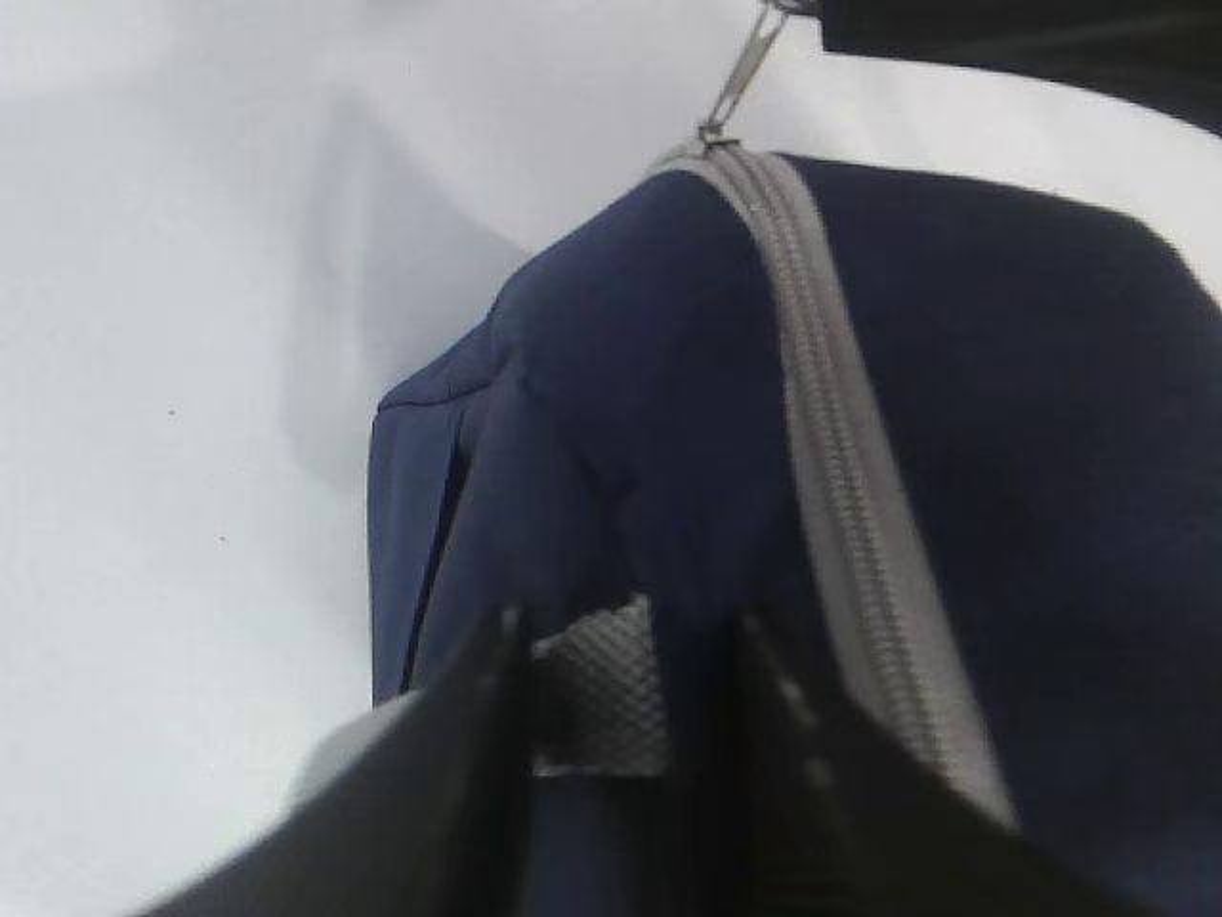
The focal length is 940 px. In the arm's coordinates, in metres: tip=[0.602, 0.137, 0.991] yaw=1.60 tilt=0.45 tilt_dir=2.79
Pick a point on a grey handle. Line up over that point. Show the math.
Grey handle: pixel (602, 709)
Going straight down, the gripper lands at: (633, 705)
Gap right in the image ≈ -0.007 m
Gap up in the image ≈ 0.005 m
Image right, in the arm's axes = (cos(yaw), sin(yaw)) = (cos(1.60), sin(1.60)) = (-0.029, 1.000)
Image up, in the arm's axes = (-sin(yaw), cos(yaw)) = (-1.000, -0.029)
Move = gap right × image right + gap up × image up = -0.007 × (-0.029, 1.000) + 0.005 × (-1.000, -0.029) = (-0.005, -0.007) m
Goal = tip + move = (0.602, 0.137) + (-0.005, -0.007) = (0.597, 0.130) m
Distance to move = √((-0.005)² + (-0.007)²) = 0.009 m
Already lined up (within 0.02 m)? 0.009 < 0.02, so yes
